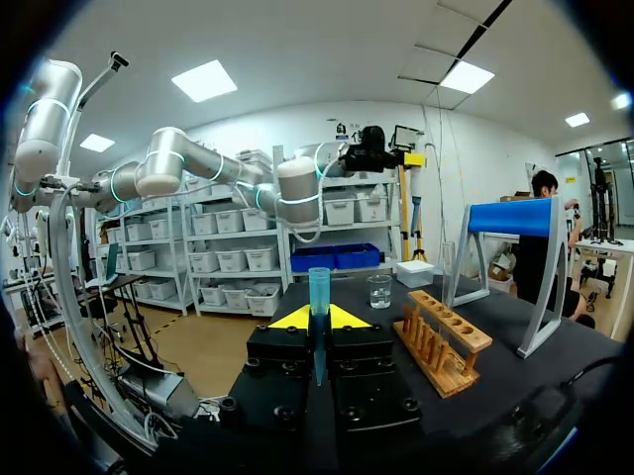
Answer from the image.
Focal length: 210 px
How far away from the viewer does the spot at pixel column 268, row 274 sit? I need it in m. 2.02
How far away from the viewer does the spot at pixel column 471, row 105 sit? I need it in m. 2.15
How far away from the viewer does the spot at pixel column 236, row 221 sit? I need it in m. 2.05
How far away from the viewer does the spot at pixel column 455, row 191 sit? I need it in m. 2.48
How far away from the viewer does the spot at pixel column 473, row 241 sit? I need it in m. 2.41
